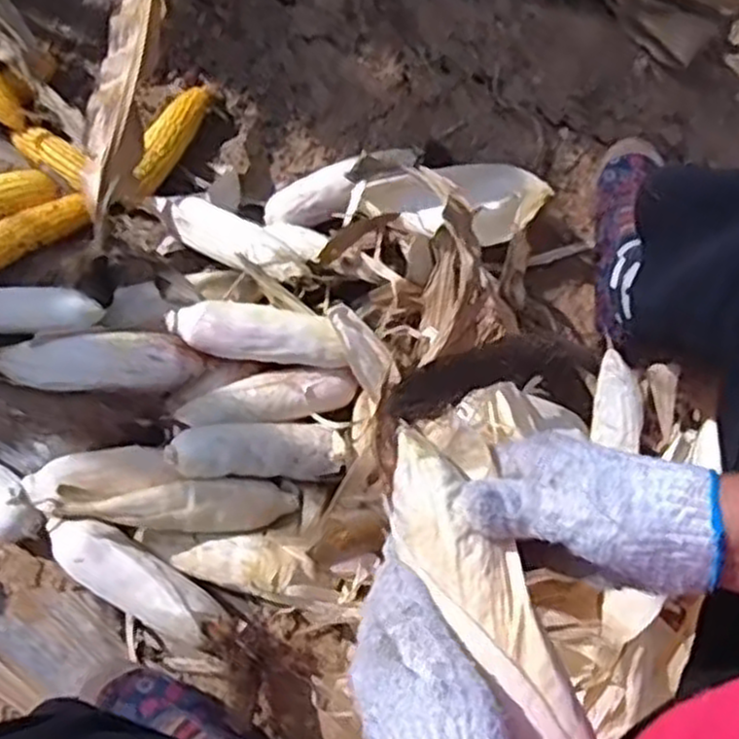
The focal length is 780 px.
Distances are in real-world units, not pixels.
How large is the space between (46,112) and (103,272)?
11.38 inches

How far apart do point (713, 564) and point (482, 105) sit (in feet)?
2.355

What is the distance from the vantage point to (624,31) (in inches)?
37.19

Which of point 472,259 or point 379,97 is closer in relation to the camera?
point 472,259

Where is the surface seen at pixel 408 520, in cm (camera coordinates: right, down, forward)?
(1.9, 7.4, 38.0)

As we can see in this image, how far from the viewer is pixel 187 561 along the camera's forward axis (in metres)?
0.741

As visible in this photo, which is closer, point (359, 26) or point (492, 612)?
point (492, 612)

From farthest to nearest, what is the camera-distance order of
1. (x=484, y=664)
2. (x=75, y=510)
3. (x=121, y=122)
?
(x=121, y=122)
(x=75, y=510)
(x=484, y=664)

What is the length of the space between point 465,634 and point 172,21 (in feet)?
3.192

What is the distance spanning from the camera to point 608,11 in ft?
3.181

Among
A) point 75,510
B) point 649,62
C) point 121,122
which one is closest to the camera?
point 75,510

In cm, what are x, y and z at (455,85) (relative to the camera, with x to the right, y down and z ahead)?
(10.3, -34.3, 96.3)

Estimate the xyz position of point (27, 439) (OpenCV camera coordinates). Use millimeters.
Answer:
(-363, 75, 807)

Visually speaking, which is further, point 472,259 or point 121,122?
point 121,122

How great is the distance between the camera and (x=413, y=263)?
827 millimetres

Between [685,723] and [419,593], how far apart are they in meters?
0.140

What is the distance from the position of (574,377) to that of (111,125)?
1.872ft

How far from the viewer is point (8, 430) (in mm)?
814

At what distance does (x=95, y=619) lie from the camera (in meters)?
0.739

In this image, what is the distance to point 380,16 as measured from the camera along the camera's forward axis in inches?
39.15

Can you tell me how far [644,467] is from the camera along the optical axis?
1.229 ft

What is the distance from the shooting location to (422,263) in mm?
821

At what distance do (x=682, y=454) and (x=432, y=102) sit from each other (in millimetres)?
527
